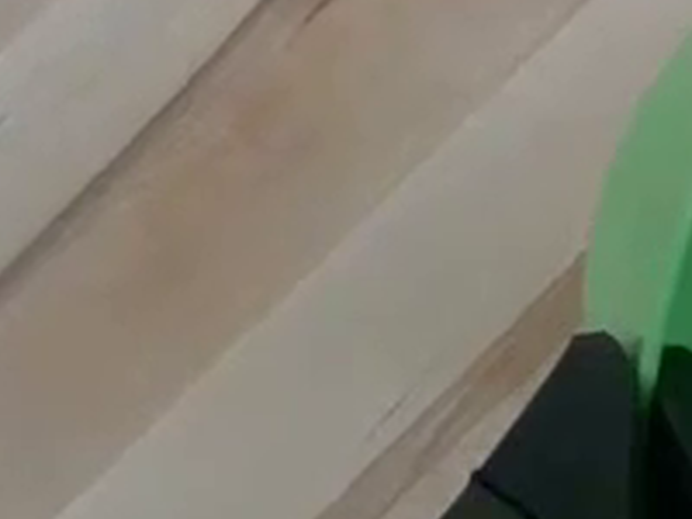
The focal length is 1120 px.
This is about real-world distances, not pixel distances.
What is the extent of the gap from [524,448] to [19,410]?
0.712 ft

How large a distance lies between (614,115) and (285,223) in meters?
0.086

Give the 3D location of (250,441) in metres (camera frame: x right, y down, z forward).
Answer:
(-0.021, 0.043, 0.278)

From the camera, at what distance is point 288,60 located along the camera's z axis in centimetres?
27.6

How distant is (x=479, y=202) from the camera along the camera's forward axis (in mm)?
276

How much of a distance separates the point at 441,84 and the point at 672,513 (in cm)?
20.2

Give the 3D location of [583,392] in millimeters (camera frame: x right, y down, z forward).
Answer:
(20, 11, 92)

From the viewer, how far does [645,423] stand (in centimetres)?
8.8

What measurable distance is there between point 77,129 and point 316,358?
0.256 feet

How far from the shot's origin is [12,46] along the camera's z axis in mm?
277

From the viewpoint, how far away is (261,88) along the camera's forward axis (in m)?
0.276

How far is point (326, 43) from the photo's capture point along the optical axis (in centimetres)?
27.5

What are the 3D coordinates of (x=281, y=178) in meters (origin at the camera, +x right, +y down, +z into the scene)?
(-0.014, -0.020, 0.276)

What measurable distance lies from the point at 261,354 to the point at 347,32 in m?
0.081

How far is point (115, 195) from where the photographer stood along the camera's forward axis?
0.909ft

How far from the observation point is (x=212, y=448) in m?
0.278

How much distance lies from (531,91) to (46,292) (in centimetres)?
12.5

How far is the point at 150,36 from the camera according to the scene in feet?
0.906
